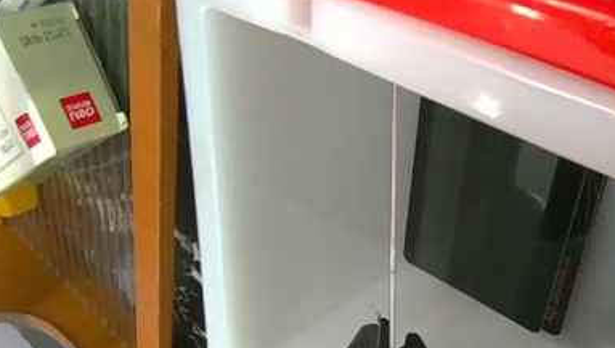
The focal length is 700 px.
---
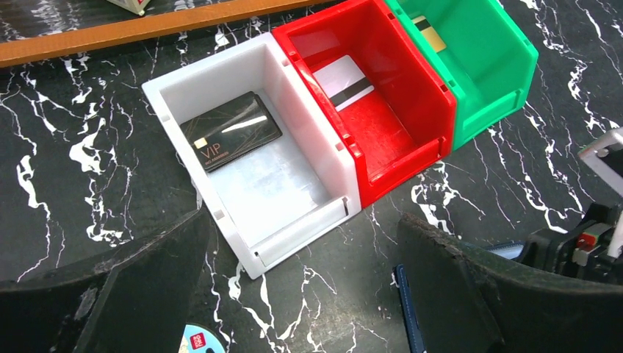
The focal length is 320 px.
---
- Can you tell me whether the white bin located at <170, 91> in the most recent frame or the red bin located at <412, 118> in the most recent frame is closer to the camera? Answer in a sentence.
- The white bin is nearer the lens.
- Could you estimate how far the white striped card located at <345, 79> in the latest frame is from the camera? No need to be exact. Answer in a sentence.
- That's 0.37 m.
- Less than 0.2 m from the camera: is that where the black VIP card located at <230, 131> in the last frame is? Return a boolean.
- False
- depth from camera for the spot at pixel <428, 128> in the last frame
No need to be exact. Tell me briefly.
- Around 0.33 m.
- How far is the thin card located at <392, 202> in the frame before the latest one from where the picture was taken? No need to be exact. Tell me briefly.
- Estimated at 0.21 m.
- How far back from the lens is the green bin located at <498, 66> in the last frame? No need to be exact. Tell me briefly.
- Around 0.36 m.
